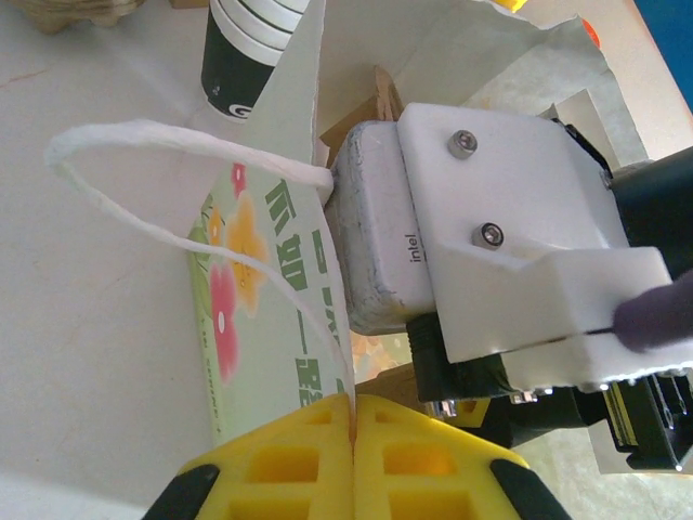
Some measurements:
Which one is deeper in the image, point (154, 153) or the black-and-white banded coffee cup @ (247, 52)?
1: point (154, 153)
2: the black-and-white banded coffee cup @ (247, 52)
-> 1
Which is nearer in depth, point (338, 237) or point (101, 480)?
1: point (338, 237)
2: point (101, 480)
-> 1
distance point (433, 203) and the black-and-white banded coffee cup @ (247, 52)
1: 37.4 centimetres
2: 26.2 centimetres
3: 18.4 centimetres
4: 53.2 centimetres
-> 2
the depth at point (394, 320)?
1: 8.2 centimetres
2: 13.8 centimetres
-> 1
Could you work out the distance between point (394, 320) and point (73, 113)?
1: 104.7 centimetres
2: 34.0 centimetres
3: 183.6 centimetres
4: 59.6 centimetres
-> 2
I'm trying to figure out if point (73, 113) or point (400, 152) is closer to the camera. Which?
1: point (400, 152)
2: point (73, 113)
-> 1
